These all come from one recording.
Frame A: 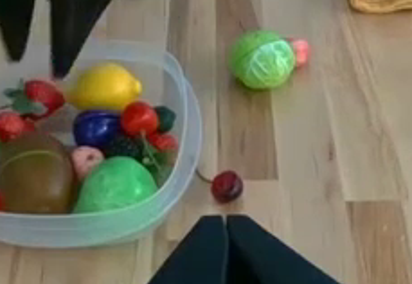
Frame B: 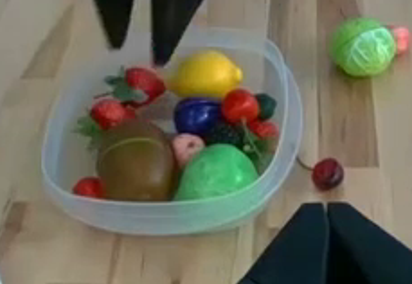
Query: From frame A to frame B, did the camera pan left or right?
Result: left
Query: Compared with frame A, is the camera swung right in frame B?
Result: no
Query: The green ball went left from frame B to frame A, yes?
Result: yes
